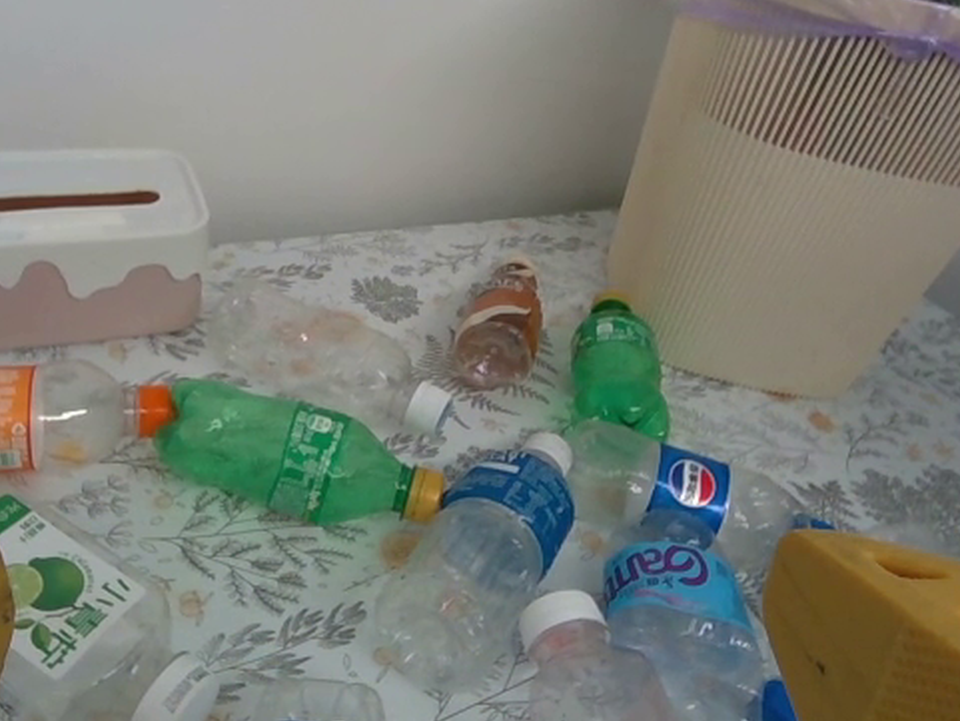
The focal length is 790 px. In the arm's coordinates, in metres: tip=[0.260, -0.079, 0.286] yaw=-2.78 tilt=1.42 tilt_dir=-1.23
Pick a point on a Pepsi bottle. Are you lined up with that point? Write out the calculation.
Pepsi bottle: pixel (677, 488)
Spot straight below the gripper: below the image
Error right in the image ~ 0.204 m
Error up in the image ~ 0.247 m
Image right, in the arm's axes = (cos(yaw), sin(yaw)) = (cos(-2.78), sin(-2.78)) = (-0.935, -0.354)
Image up, in the arm's axes = (-sin(yaw), cos(yaw)) = (0.354, -0.935)
Move = error right * image right + error up * image up = 0.204 * (-0.935, -0.354) + 0.247 * (0.354, -0.935) = (-0.103, -0.303) m
Goal = tip + move = (0.260, -0.079) + (-0.103, -0.303) = (0.157, -0.382) m
Length of the move = sqrt((-0.103)**2 + (-0.303)**2) = 0.320 m
Lined up (within 0.02 m)? 0.320 >= 0.02, so no
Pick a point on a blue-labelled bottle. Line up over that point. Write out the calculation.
Blue-labelled bottle: pixel (663, 584)
Spot straight below the gripper: below the image
Error right in the image ~ 0.178 m
Error up in the image ~ 0.184 m
Image right, in the arm's axes = (cos(yaw), sin(yaw)) = (cos(-2.78), sin(-2.78)) = (-0.935, -0.354)
Image up, in the arm's axes = (-sin(yaw), cos(yaw)) = (0.354, -0.935)
Move = error right * image right + error up * image up = 0.178 * (-0.935, -0.354) + 0.184 * (0.354, -0.935) = (-0.101, -0.235) m
Goal = tip + move = (0.260, -0.079) + (-0.101, -0.235) = (0.159, -0.314) m
Length of the move = sqrt((-0.101)**2 + (-0.235)**2) = 0.256 m
Lined up before the move (within 0.02 m)? 0.256 >= 0.02, so no
